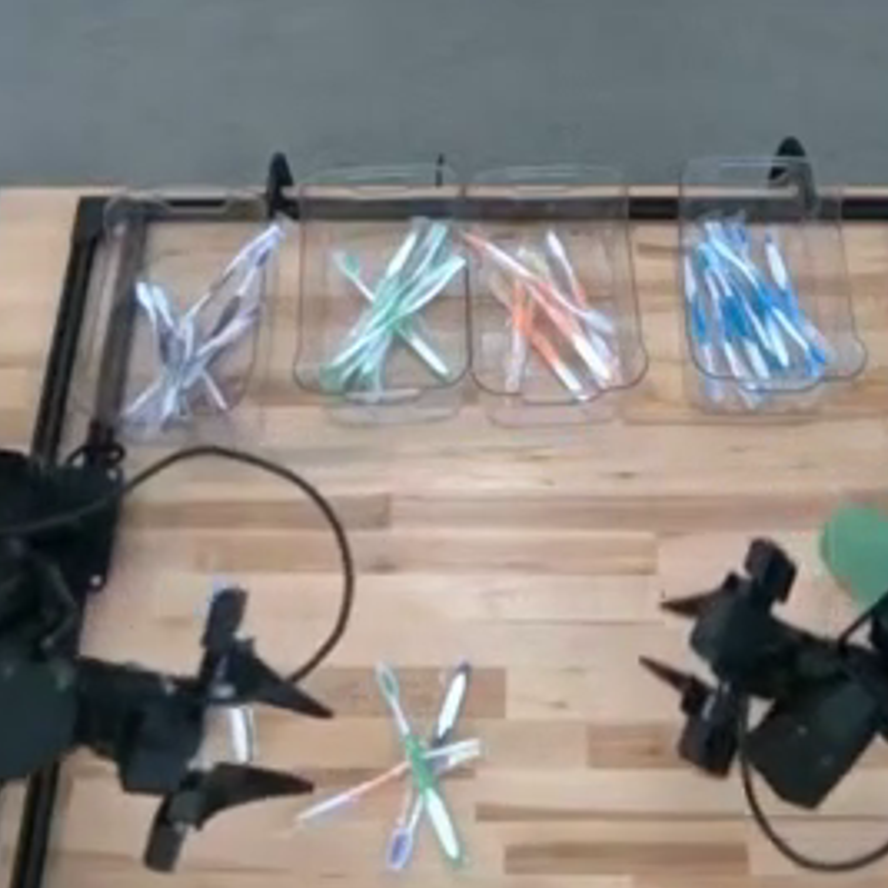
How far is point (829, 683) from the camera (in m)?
0.718
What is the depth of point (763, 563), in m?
0.827
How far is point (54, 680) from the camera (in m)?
0.617
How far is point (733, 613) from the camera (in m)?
0.759
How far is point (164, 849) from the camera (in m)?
0.680
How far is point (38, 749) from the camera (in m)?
0.601
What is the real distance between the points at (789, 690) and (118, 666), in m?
0.465
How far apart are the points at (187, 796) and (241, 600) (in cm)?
13.2
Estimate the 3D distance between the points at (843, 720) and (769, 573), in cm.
16.0
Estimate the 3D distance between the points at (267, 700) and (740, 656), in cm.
33.0
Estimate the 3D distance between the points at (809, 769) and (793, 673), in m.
0.092
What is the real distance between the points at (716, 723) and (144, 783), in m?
0.399
